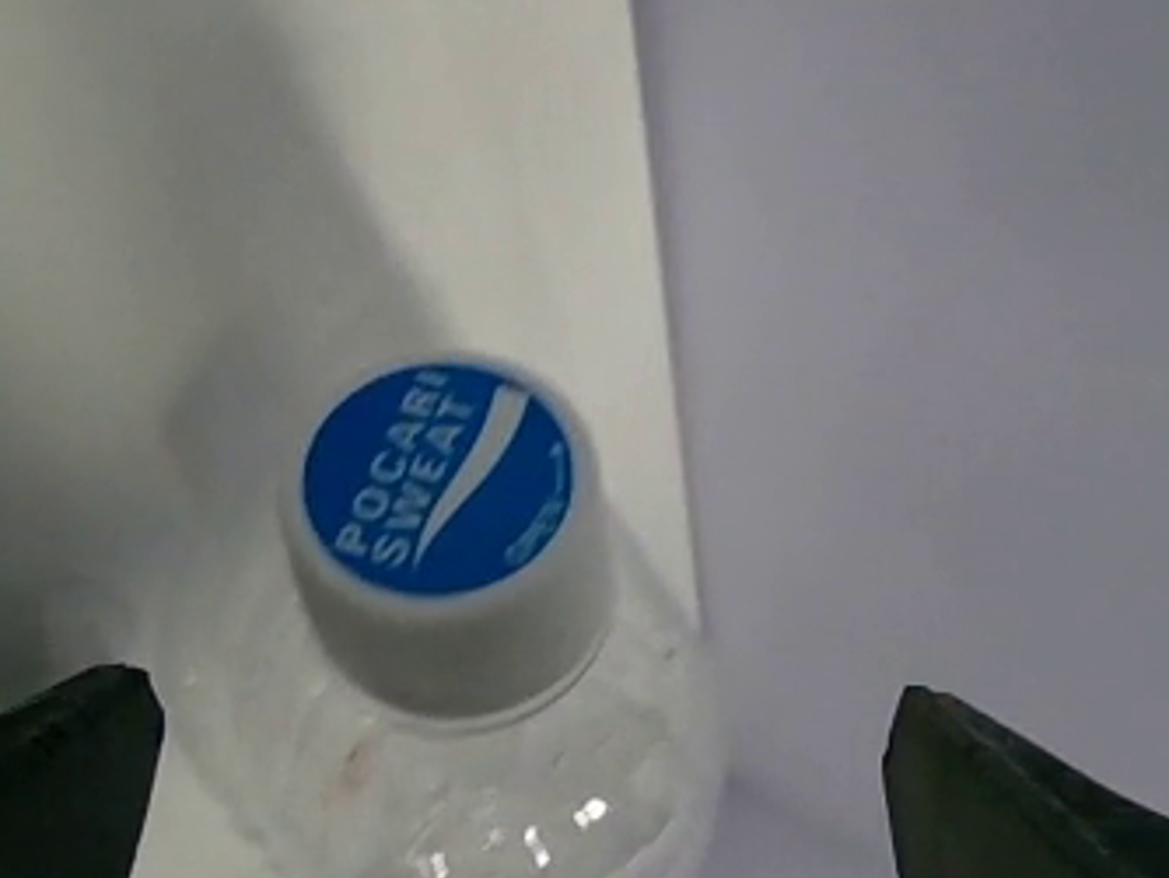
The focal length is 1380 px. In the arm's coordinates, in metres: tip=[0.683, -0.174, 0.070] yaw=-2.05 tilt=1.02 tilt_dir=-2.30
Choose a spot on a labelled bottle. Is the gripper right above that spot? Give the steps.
Labelled bottle: at (435, 687)
Going straight down, the gripper lands at: (259, 542)
Offset right in the picture ≈ -0.009 m (measured parallel to the ground, though from here the point appears right of the landing spot)
Offset up in the picture ≈ 0.021 m (measured parallel to the ground, though from here the point appears below the landing spot)
Picture right, in the arm's axes = (cos(yaw), sin(yaw)) = (cos(-2.05), sin(-2.05)) = (-0.461, -0.887)
Picture up, in the arm's axes = (-sin(yaw), cos(yaw)) = (0.887, -0.461)
Move = offset right · picture right + offset up · picture up = -0.009 · (-0.461, -0.887) + 0.021 · (0.887, -0.461) = (0.023, -0.002) m
New position = tip + move = (0.683, -0.174) + (0.023, -0.002) = (0.706, -0.176) m
Length of the move = √(0.023² + (-0.002)²) = 0.023 m
Lined up (within 0.02 m)? 0.023 ≥ 0.02, so no
